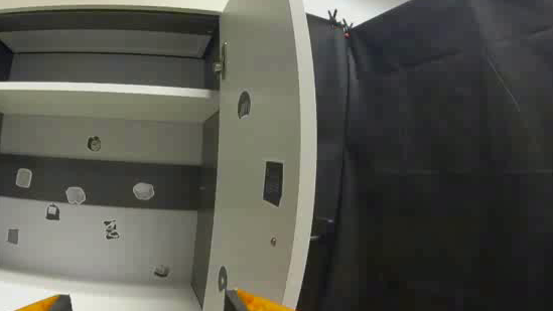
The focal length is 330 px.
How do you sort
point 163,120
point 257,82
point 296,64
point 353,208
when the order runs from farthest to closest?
point 353,208
point 163,120
point 257,82
point 296,64

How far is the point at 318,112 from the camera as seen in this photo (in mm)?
1266

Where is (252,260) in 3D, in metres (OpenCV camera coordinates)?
(-0.018, 0.119, 0.314)

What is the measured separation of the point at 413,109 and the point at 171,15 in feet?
2.86

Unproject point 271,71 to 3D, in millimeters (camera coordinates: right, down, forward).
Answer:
(-1, -90, 308)

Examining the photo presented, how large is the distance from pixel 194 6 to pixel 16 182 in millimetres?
606

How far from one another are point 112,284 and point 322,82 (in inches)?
43.54

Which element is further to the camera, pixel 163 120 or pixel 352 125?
pixel 352 125

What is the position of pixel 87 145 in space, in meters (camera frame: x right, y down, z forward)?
(-0.433, -0.027, 0.653)

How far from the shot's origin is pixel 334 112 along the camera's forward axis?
1307mm

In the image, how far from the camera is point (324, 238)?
1242mm

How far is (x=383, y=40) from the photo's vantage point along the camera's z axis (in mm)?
1194

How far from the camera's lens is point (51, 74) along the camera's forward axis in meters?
0.61

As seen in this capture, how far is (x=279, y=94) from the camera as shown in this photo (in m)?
0.29

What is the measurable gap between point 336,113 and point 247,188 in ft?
3.35

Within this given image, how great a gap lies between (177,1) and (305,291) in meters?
1.19

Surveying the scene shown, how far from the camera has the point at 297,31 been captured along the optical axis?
260 mm

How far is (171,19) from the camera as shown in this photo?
0.50 metres

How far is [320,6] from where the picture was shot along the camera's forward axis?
1.39 m

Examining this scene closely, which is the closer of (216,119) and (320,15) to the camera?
(216,119)

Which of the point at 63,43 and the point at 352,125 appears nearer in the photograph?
the point at 63,43

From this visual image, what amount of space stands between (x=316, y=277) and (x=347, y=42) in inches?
44.04

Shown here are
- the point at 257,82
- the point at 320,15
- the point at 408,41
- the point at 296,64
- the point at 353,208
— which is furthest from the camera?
the point at 320,15
